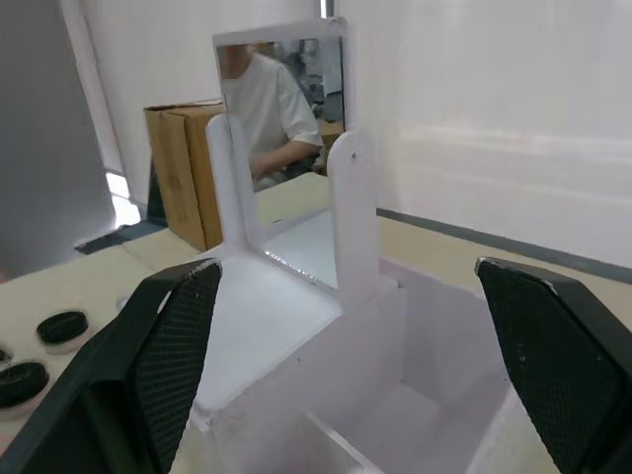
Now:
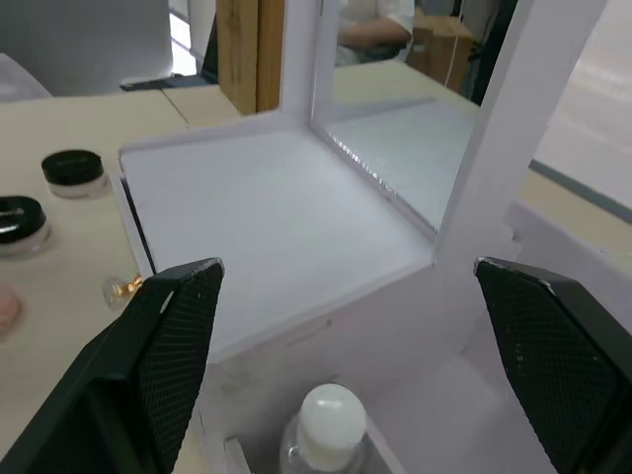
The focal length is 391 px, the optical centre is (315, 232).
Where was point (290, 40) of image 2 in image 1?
[222, 197]
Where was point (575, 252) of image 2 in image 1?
[431, 283]
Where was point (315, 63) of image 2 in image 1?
[242, 207]
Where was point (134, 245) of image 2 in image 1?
hidden
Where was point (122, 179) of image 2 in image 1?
hidden
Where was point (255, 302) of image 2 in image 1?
[237, 369]
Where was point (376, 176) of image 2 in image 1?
[300, 270]
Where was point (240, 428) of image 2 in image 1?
[248, 463]
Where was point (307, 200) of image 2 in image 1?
[258, 299]
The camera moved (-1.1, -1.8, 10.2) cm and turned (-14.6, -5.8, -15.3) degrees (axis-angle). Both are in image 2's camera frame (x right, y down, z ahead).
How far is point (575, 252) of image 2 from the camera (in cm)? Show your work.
In image 1: (431, 283)
Lens distortion: small
Without the rotation = (431, 283) rotated by (14.6, 5.8, 15.3) degrees = (469, 219)
Disparity in x = 469 - 575 = -106 px
Pixels from centre = 469 - 315 = 154 px
Depth = (focal length * move right - pixels from centre * move ahead) / disparity = (391 * (-1.1) - 154 * 10.2) / (-106) = (-430.1 - 1570.8) / (-106) = -2000.9 / (-106) = 18.9 cm
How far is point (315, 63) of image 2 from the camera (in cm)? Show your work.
In image 1: (242, 207)
Lens distortion: small
Without the rotation = (242, 207) rotated by (14.6, 5.8, 15.3) degrees = (302, 91)
Disparity in y = 91 - 63 = 28 px
Pixels from centre = 91 - 232 = -141 px
Depth = (focal length * move down - pixels from centre * move ahead) / disparity = (391 * (-1.8) - (-141) * 10.2) / 28 = (-703.8 - (-1438.2)) / 28 = 734.4 / 28 = 26.2 cm
